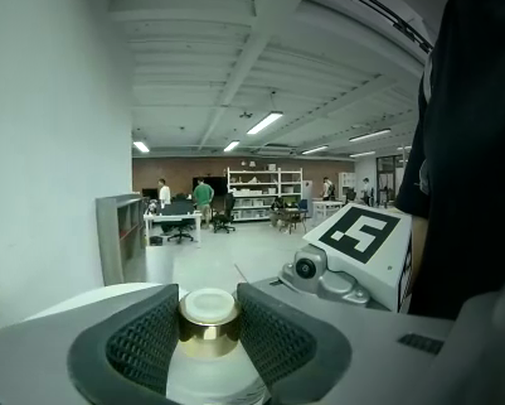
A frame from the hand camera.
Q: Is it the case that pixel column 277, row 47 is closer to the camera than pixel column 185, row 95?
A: yes
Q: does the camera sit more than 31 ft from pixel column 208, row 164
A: no
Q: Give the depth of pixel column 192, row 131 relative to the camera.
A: approximately 13.7 ft
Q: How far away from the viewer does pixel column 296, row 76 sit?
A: approximately 8.5 ft
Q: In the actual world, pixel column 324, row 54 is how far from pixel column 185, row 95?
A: approximately 7.2 ft
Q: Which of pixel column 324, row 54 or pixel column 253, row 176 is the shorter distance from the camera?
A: pixel column 324, row 54
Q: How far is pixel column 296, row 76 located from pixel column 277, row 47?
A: approximately 2.5 ft
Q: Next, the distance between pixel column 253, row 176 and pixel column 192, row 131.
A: approximately 6.4 ft
